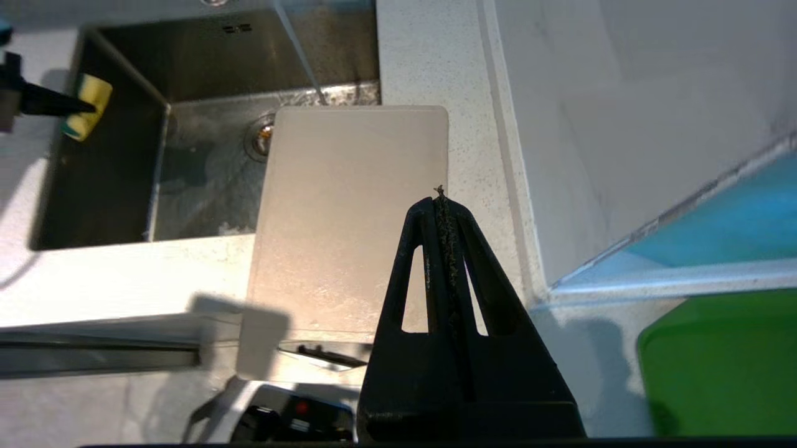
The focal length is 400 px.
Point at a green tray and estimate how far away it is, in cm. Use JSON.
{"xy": [718, 349], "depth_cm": 45.2}
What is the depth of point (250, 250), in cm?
54.6
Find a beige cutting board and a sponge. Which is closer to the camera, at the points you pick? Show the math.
Beige cutting board: pixel (358, 157), depth ≈ 56.9 cm
Sponge: pixel (95, 89), depth ≈ 68.4 cm
Comparison: 56.9 < 68.4
Closer to the camera: beige cutting board
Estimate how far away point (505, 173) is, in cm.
53.8
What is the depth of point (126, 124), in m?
0.813
